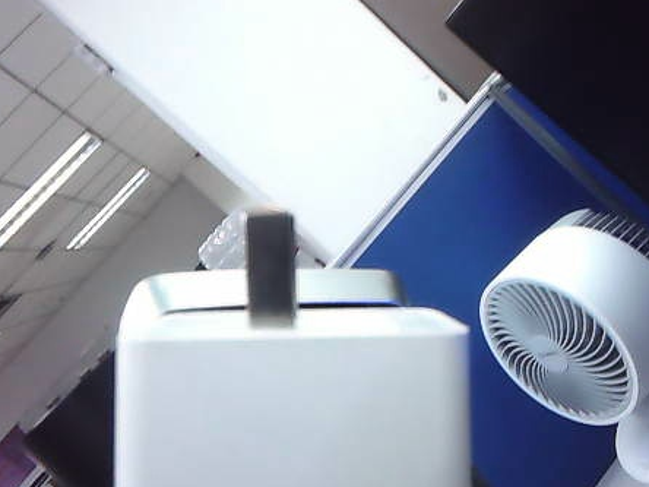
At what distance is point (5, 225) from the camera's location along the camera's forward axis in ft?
10.368

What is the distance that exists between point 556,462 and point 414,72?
1160 mm

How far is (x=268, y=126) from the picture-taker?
1.647 metres

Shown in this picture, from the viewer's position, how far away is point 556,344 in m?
0.646

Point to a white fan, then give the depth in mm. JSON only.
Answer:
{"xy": [581, 340], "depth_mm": 625}

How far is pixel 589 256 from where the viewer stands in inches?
24.00

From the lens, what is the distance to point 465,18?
0.414m

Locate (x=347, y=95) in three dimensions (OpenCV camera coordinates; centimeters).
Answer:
(5.7, -37.3, 166.6)

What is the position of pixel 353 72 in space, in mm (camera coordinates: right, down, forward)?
(72, -434, 1669)

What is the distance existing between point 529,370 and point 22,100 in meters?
2.400

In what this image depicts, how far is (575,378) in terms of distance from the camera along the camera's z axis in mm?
653

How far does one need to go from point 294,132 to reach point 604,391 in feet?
3.802

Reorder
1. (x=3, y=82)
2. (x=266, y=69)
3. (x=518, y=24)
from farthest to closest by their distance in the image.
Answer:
(x=3, y=82) > (x=266, y=69) > (x=518, y=24)

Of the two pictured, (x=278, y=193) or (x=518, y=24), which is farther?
(x=278, y=193)

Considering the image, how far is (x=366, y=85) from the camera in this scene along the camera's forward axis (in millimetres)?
1672

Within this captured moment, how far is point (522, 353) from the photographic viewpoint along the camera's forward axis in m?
0.692

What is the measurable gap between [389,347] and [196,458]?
2.7cm

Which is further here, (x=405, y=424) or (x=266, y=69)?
(x=266, y=69)
